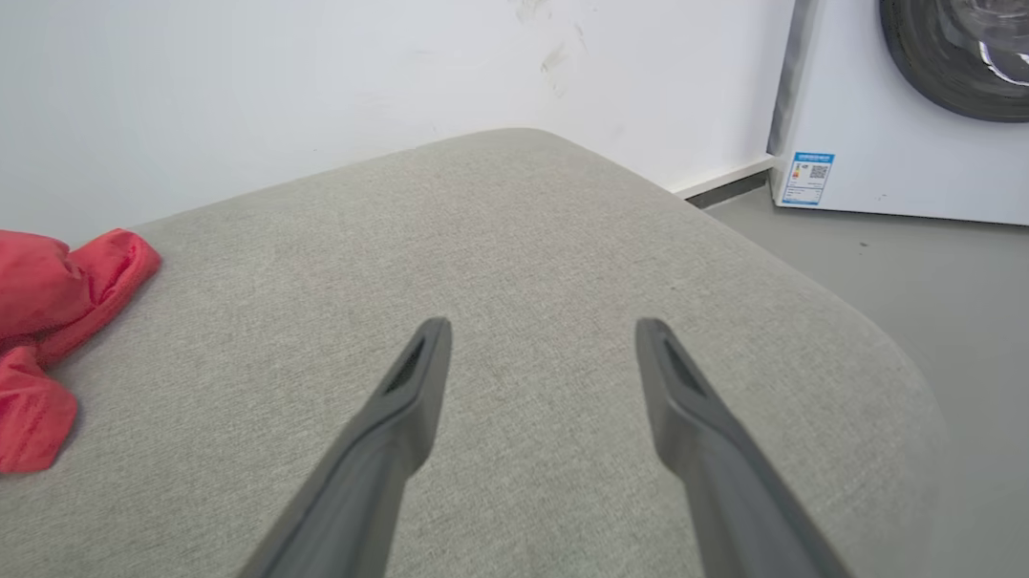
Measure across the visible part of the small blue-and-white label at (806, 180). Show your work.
Physical size ≈ 9.9 cm
Endpoints: (801, 204), (814, 152)
Size in pixels = √((814 − 801)² + (204 − 152)²) = 54 px
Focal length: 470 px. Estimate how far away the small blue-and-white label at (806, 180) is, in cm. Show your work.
Distance from the camera = focal length × physical size ÷ size in pixels = 470 × 9.9 ÷ 54 = 86.2 cm
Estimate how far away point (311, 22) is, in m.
0.549
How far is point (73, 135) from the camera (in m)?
0.501
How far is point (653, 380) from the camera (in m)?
0.093
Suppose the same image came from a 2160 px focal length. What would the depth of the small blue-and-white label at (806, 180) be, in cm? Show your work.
Distance from the camera = focal length × physical size ÷ size in pixels = 2160 × 9.9 ÷ 54 = 396.0 cm
